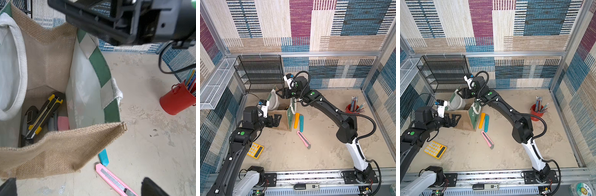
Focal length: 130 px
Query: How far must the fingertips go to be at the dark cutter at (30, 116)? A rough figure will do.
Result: About 30cm from the dark cutter at (30, 116).
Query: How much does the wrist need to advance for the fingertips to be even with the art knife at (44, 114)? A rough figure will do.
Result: About 25cm along the axis.
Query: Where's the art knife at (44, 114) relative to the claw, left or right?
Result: It's left for the art knife at (44, 114).
